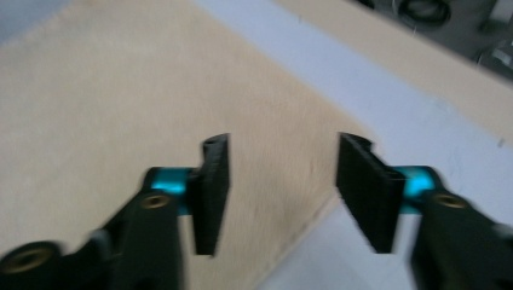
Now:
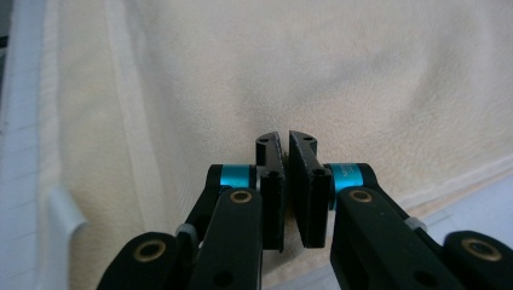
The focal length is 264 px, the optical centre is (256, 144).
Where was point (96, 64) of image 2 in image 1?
out of view
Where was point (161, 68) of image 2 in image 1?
out of view
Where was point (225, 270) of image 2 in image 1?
on the gripper
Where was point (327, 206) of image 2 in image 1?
on the gripper
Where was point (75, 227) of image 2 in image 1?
out of view
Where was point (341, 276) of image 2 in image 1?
on the gripper
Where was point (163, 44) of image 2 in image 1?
out of view
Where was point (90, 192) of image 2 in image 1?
out of view
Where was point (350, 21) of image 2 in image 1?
[102, 149]
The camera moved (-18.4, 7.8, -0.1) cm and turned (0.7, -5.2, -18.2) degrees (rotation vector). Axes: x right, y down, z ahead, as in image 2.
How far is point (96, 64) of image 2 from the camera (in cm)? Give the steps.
In image 1: out of view, so can't triangulate
Estimated depth ≈ 20.5 cm
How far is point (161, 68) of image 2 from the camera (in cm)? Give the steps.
In image 1: out of view, so can't triangulate
Estimated depth ≈ 20.2 cm
